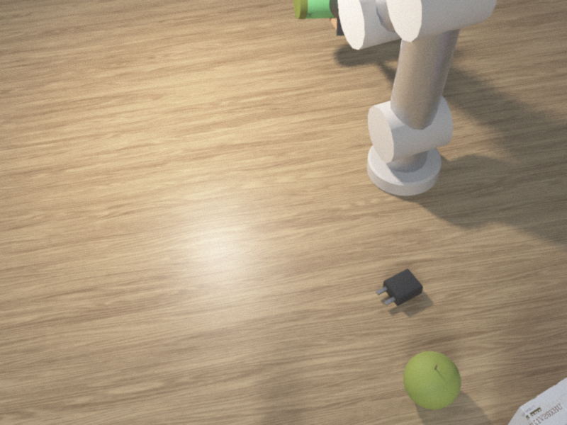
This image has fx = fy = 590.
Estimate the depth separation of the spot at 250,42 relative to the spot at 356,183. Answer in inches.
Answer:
12.0 inches
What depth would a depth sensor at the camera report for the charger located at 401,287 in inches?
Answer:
36.1 inches
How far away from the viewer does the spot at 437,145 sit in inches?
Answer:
39.7 inches
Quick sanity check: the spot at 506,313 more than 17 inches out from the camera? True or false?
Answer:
true
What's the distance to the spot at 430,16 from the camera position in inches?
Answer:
29.8 inches
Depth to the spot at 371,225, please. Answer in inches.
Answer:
40.4 inches
